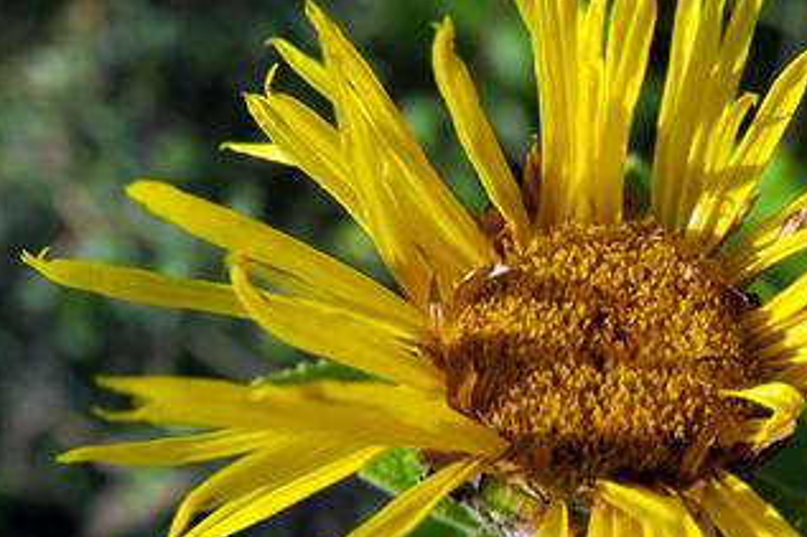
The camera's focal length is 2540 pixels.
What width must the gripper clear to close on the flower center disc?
About 0.023 m.
